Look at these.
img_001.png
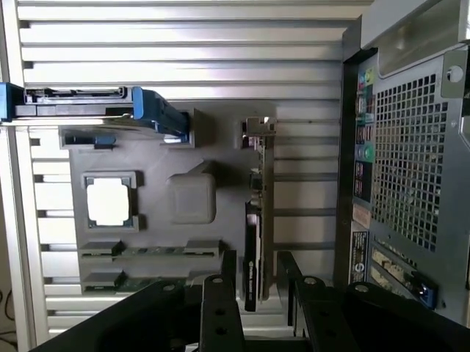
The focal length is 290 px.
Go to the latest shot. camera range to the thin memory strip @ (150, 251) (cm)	31.0
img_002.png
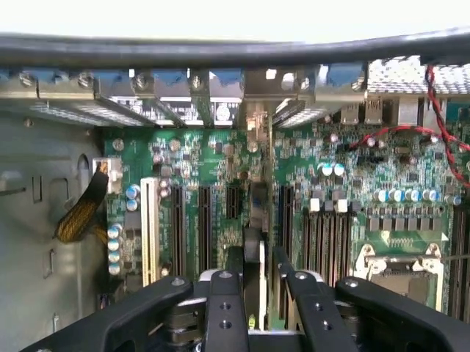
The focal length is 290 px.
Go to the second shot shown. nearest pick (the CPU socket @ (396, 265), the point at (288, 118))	point at (288, 118)
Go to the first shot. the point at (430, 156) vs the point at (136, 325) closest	point at (136, 325)
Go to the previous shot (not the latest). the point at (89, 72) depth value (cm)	30.6
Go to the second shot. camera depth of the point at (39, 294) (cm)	15.1
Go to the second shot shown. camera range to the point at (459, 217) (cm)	22.9
